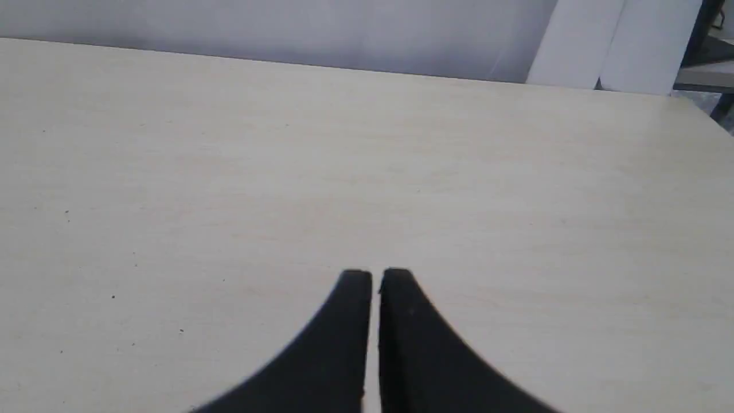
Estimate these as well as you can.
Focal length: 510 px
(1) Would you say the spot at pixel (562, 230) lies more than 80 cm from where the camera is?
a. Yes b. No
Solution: b
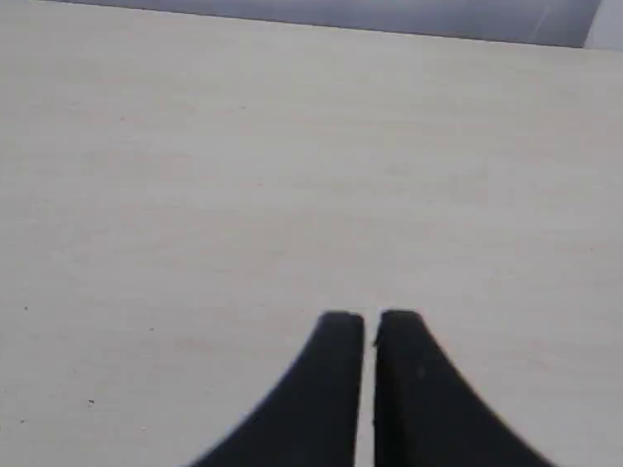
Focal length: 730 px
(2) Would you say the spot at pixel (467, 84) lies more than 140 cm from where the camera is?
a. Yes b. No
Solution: b
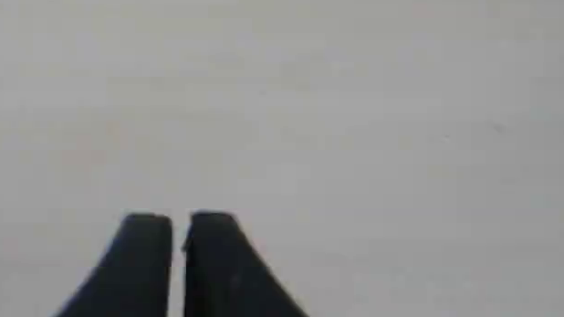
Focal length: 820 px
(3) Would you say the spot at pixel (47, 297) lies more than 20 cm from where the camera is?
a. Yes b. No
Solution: a
